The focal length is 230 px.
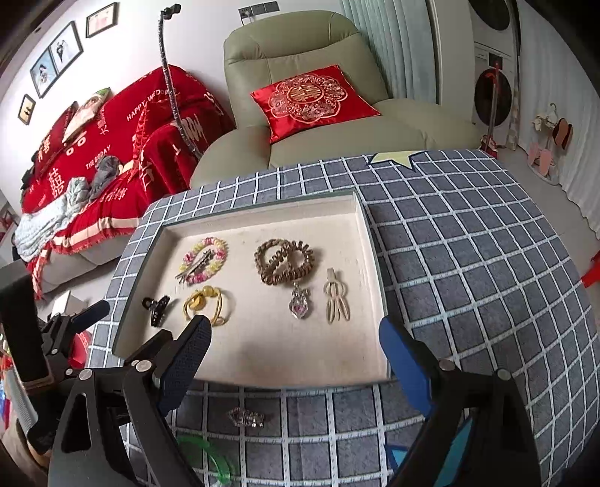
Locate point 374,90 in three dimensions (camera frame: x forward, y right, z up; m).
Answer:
(0.870, 0.399, 0.812)

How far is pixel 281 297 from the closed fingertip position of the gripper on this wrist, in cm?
10.2

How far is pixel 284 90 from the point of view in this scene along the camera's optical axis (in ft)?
2.444

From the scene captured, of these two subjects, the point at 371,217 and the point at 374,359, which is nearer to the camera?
the point at 374,359

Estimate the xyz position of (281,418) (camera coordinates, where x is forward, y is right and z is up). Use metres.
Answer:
(0.159, -0.011, -0.136)

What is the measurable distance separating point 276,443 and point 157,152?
89.8 cm

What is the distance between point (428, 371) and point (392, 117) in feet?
2.712

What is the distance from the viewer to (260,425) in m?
0.156

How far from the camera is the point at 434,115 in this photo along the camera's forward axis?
57.7 centimetres

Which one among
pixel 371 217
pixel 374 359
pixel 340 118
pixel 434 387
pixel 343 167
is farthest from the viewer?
pixel 340 118

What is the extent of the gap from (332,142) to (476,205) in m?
0.472

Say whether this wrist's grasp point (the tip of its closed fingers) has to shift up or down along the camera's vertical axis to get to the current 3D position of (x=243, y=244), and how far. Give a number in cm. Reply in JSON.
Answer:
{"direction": "up", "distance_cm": 5.1}

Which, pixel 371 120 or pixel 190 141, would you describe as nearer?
pixel 371 120

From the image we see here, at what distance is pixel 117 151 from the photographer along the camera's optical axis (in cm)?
108.5

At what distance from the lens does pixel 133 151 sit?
2.703ft

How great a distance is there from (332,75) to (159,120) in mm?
769

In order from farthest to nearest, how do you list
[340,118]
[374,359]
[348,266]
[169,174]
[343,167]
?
[169,174] → [340,118] → [343,167] → [348,266] → [374,359]

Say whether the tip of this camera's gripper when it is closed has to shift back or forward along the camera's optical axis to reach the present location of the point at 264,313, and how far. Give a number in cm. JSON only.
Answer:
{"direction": "forward", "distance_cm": 9.3}

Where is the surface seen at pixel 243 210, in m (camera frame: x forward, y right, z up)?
(0.291, -0.065, 0.059)

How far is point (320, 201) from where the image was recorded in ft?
0.901

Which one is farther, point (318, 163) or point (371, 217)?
point (318, 163)

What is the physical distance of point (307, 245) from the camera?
0.789ft

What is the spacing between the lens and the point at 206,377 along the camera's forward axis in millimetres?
191

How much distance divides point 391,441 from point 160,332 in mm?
205

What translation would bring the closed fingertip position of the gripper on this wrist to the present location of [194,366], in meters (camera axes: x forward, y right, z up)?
(-0.041, -0.046, -0.014)

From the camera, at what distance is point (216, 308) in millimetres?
236

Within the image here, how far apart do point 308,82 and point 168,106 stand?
2.127ft
